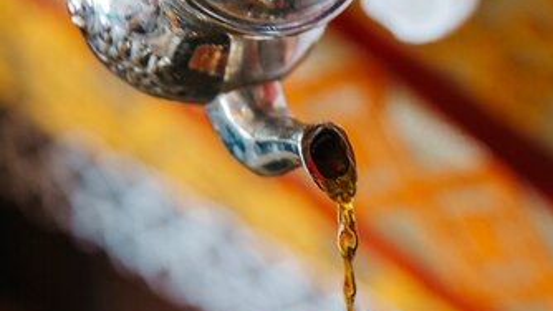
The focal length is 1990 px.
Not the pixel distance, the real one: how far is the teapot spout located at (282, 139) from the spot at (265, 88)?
3.1cm
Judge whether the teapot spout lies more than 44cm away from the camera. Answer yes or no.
Yes
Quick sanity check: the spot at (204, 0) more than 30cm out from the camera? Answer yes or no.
Yes
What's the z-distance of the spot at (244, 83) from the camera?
66.7cm
